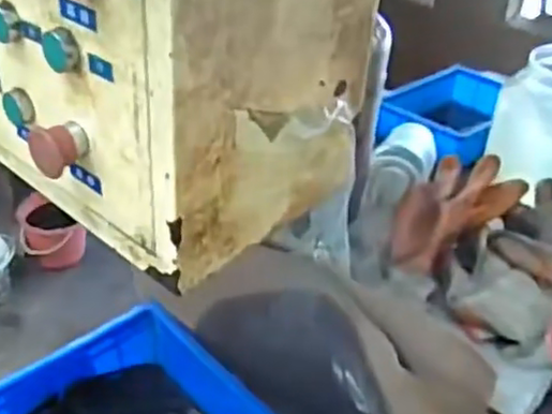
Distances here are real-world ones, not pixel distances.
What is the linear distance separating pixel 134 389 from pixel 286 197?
0.405m

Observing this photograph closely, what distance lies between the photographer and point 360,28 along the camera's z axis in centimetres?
51.0

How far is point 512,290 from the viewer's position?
0.630m

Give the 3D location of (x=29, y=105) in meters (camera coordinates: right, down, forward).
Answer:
(-0.189, -0.077, 0.512)

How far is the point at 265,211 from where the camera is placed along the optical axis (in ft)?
1.745

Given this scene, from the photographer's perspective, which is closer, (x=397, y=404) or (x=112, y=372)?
(x=397, y=404)

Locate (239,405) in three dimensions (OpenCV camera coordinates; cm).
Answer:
(-4.3, 21.0, 77.1)

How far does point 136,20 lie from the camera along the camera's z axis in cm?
38.7

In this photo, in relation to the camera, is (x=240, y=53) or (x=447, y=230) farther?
(x=447, y=230)

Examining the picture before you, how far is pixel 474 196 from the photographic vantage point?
710mm

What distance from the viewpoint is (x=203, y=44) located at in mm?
393

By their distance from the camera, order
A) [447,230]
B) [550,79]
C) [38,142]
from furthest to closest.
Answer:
[550,79], [447,230], [38,142]

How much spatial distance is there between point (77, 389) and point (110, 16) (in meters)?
0.542

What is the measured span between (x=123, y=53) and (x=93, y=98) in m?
0.054

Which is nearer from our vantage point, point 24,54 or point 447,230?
point 24,54

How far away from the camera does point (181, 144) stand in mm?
418

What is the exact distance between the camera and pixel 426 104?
1.098 m

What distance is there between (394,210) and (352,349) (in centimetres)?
15.0

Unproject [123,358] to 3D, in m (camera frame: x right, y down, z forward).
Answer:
(-0.182, 0.179, 0.829)

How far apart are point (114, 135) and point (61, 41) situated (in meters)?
0.071

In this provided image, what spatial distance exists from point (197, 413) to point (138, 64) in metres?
0.525

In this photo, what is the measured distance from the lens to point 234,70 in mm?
425

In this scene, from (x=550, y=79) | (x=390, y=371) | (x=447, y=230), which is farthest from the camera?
(x=550, y=79)
